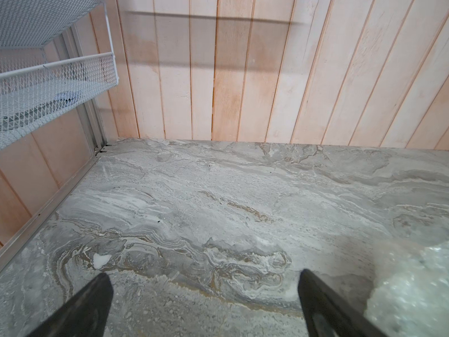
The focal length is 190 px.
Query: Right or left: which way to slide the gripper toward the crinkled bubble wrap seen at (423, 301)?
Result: Right
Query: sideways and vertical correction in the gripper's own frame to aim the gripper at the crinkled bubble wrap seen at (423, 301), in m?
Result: 0.159 m right, 0.051 m down
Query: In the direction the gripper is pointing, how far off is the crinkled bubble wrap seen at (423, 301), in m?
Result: 0.020 m
